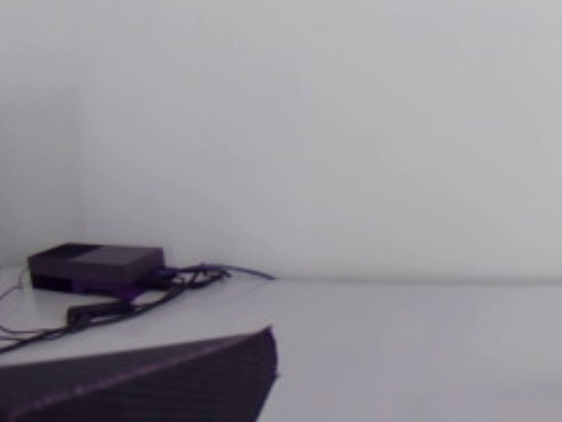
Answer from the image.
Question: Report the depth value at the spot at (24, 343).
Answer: I'd say 0.639 m.

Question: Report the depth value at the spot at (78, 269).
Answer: I'd say 0.835 m.

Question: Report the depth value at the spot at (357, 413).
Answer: I'd say 0.442 m.

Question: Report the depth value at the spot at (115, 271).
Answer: I'd say 0.804 m.

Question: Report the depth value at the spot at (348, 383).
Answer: I'd say 0.498 m.

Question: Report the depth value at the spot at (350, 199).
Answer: I'd say 0.813 m.

